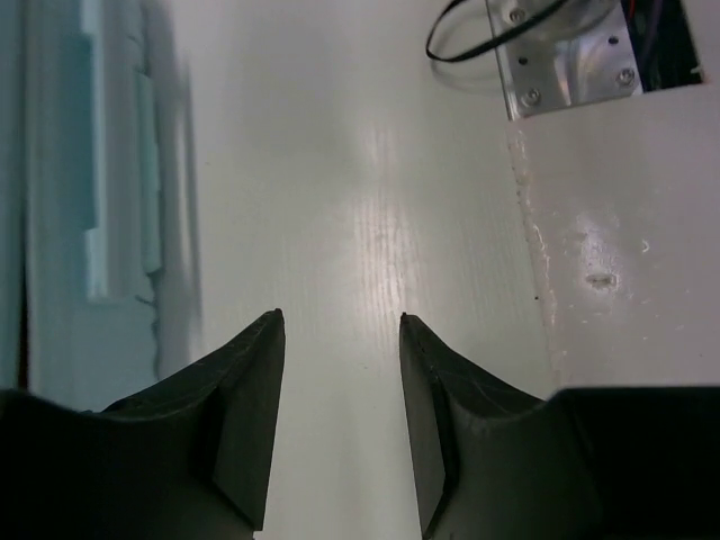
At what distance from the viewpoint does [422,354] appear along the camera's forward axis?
4.10 inches

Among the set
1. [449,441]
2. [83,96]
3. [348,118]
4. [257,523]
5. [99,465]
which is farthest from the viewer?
[348,118]

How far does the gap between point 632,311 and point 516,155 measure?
0.128 metres

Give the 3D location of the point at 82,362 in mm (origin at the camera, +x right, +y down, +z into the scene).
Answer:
(-165, 54, 256)

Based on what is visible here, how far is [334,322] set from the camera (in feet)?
1.056

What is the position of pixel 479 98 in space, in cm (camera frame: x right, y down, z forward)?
(8.6, -12.8, 32.8)

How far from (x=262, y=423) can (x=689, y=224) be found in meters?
0.293

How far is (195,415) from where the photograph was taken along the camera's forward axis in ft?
0.230

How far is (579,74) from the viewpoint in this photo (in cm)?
30.2

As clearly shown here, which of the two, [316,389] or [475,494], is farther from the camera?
[316,389]

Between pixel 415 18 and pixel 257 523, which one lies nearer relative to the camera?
pixel 257 523

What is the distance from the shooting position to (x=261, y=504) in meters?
0.117

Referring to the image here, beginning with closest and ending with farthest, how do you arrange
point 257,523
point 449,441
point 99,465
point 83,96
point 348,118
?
point 99,465 → point 449,441 → point 257,523 → point 83,96 → point 348,118

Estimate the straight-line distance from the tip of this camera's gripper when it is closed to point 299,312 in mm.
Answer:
184

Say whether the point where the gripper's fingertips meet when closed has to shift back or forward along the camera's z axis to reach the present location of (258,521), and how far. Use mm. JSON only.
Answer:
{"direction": "back", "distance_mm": 36}

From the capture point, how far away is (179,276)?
0.353m

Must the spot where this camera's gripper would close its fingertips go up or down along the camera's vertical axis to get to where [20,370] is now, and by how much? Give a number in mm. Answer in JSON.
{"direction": "down", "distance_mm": 33}

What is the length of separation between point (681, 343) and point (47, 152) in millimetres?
394

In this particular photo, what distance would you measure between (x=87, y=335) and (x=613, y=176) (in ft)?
1.145

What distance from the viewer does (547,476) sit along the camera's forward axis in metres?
0.044

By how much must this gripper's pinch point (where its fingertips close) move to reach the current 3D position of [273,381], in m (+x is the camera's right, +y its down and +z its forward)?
(-0.020, 0.015, -0.017)

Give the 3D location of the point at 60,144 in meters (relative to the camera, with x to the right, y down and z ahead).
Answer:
(-0.180, -0.074, 0.258)

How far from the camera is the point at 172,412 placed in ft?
0.223

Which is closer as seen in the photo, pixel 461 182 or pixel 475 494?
pixel 475 494

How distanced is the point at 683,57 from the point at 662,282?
15.6 cm

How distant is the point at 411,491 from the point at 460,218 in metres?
0.190

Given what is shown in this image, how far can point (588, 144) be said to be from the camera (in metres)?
0.301
